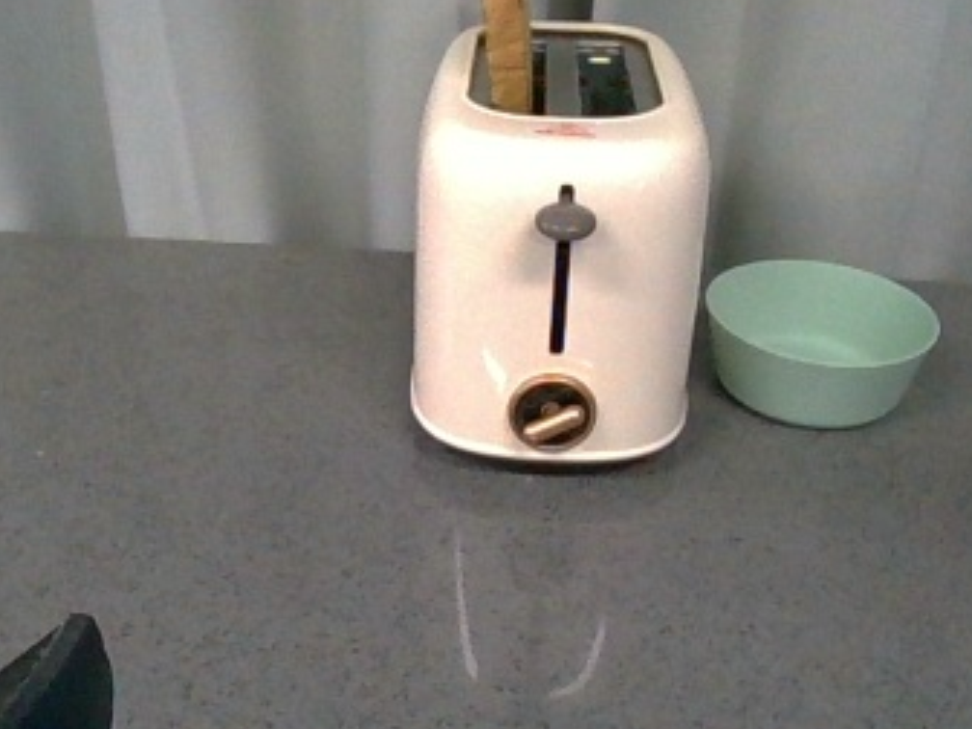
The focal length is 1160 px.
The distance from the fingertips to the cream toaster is three hundred seventy-three millimetres.
